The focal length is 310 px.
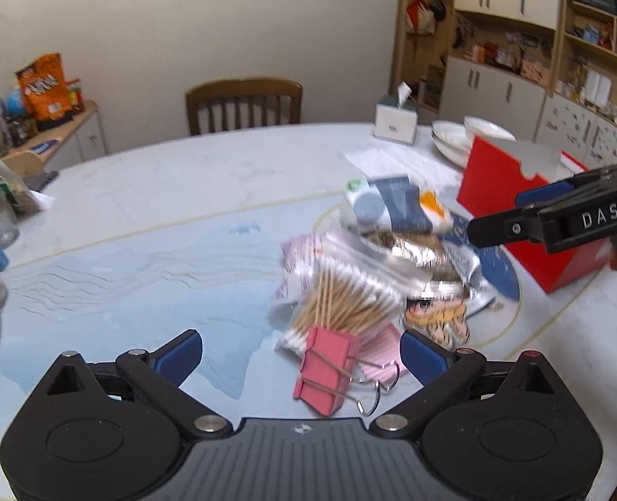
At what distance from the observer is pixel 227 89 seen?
40.78 inches

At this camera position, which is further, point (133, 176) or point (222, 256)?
point (133, 176)

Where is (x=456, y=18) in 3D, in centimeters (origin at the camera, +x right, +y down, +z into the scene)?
(128.4, -201.1, 187.4)

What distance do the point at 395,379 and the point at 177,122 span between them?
3.935 ft

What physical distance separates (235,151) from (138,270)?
0.308 m

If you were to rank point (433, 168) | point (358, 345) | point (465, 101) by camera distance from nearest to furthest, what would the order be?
point (358, 345) < point (433, 168) < point (465, 101)

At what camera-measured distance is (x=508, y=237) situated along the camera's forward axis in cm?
15.1

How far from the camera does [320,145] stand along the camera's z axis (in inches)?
21.67

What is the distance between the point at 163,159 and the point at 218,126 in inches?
29.36

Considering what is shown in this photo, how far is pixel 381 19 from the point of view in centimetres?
107.6

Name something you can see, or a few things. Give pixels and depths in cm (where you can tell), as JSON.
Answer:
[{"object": "swab bag", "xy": [342, 297], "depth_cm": 20.2}, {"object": "red box", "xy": [507, 207]}, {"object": "foil packet", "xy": [412, 252]}, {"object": "cartoon-print pack", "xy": [437, 318], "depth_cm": 21.7}, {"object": "wipes pack", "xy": [400, 207], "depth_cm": 28.1}, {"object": "pink clip", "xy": [326, 369], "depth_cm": 18.2}]

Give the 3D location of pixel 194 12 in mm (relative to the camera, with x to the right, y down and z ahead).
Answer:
(-407, -872, 816)

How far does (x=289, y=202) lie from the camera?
385 millimetres

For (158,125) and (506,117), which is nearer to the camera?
(158,125)

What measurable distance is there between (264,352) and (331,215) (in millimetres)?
199

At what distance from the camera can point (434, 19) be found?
7.320ft

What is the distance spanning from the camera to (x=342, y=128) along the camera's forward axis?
0.645 metres

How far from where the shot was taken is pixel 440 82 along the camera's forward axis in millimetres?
2350
